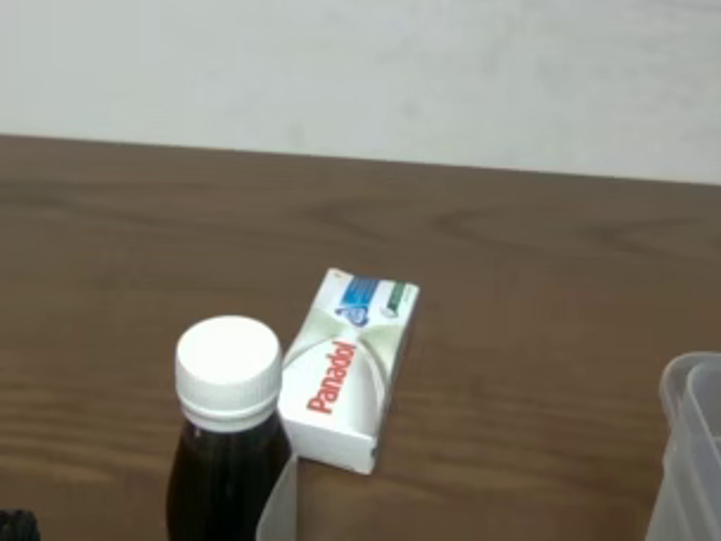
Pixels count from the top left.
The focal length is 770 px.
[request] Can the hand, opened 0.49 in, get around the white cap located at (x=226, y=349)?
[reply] No.
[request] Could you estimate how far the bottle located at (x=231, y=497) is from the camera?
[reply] 8.8 in.
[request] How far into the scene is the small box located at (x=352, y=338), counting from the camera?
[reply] 14.4 in.
